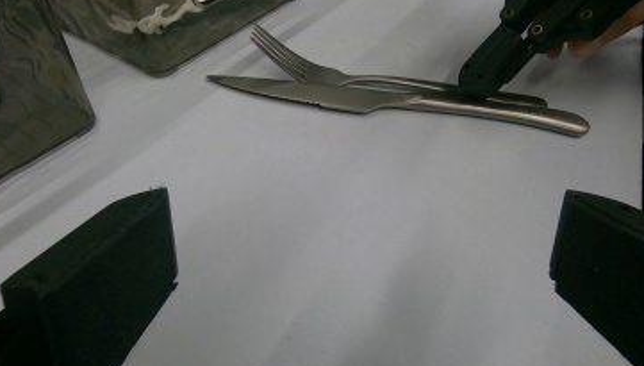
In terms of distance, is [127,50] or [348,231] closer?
[348,231]

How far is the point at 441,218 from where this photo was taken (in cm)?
18.3

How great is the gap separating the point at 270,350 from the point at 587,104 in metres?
0.26

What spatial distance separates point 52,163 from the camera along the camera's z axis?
0.597 feet

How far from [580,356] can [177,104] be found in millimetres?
223

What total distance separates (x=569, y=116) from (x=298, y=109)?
163 millimetres

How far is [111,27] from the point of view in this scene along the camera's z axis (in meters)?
0.22

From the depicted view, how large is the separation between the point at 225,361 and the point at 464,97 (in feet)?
0.63

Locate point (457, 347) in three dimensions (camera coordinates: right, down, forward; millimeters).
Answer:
(51, 62, 146)

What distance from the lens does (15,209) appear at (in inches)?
6.49

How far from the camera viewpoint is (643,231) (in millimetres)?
62

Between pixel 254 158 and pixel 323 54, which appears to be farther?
pixel 323 54

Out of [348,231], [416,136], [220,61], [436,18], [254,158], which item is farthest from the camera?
[436,18]

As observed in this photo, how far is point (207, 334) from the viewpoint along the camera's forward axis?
14.0 cm

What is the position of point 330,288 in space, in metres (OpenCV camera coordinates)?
(0.004, 0.042, 0.156)

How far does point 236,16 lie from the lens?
0.845ft

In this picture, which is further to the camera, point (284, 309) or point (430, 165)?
point (430, 165)

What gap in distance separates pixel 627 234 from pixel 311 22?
0.874 ft

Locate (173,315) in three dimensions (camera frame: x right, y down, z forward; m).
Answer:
(-0.055, 0.049, 0.144)

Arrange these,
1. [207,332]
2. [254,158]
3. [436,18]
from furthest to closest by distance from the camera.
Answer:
[436,18]
[254,158]
[207,332]

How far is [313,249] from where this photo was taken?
0.17 metres

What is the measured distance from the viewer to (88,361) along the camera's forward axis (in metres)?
0.06

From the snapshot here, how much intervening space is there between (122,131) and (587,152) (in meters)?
0.26
